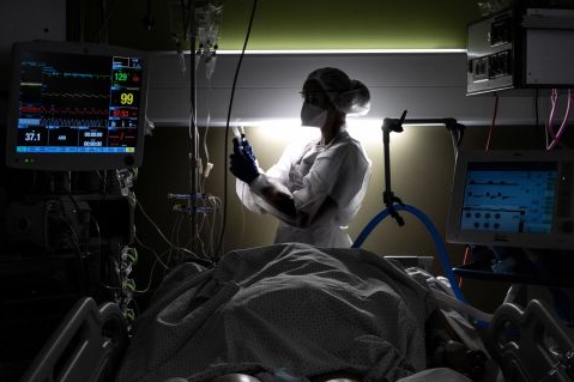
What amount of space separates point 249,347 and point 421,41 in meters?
2.39

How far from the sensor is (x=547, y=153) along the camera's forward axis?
291cm

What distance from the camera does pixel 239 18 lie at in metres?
4.15

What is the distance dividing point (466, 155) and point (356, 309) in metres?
1.14

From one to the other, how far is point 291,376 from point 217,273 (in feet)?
1.80

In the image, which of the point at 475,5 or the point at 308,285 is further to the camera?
the point at 475,5

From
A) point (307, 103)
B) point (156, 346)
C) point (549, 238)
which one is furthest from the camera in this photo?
point (307, 103)

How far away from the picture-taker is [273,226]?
4.18m

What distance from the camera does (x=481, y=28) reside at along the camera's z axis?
3.45 meters

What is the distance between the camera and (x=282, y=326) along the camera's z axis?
2.13 meters

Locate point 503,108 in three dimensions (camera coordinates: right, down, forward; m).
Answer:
(0.96, -0.36, 3.93)

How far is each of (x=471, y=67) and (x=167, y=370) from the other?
2.03 m

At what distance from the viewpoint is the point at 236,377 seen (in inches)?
75.9

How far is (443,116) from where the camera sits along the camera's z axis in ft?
13.2

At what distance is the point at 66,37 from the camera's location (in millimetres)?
3305

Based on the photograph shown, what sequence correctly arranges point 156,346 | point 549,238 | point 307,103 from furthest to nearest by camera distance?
point 307,103, point 549,238, point 156,346

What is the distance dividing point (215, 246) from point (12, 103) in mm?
1379

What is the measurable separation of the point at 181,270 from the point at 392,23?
199 centimetres

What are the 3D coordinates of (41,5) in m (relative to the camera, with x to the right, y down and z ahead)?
(-0.86, -0.65, 3.24)

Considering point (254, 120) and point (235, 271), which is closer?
point (235, 271)

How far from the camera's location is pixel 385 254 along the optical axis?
4125 millimetres

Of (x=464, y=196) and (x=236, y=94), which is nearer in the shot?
(x=464, y=196)

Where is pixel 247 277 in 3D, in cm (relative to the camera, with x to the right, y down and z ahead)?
(-11, 24, 244)
